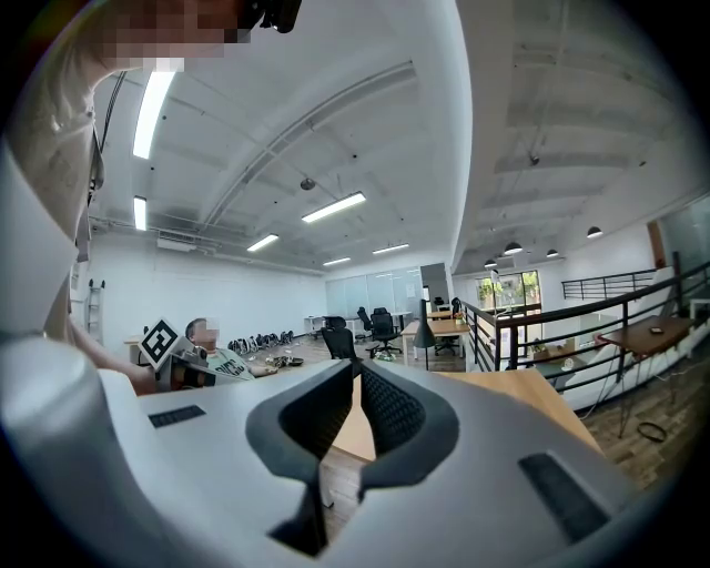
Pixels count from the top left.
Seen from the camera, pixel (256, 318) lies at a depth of 4.82 metres.
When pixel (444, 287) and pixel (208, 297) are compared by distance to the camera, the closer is pixel (208, 297).
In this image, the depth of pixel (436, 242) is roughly 5.44 metres.
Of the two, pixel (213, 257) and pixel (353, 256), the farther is pixel (353, 256).
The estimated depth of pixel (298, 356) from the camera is 3.93 metres.
